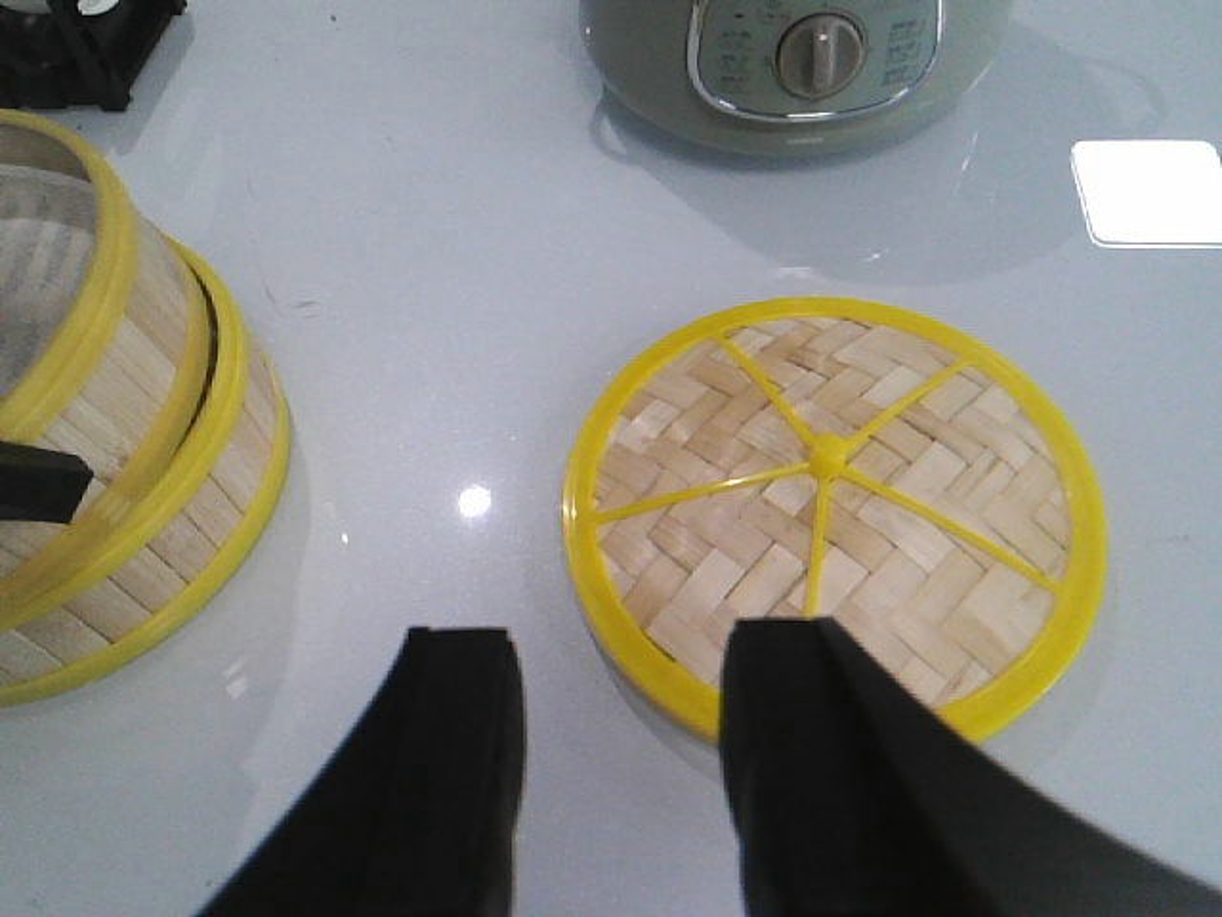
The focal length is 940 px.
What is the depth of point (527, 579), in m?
0.41
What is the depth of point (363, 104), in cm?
60.5
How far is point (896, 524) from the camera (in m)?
0.37
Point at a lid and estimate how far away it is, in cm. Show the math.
Pixel: (835, 507)
Edges: (562, 519), (1104, 519)
Apparent size = 1104 - 562 = 542 px
True size ≈ 21.9 cm
Distance = focal length × true size / apparent size = 940 × 21.9 / 542 = 38.0 cm
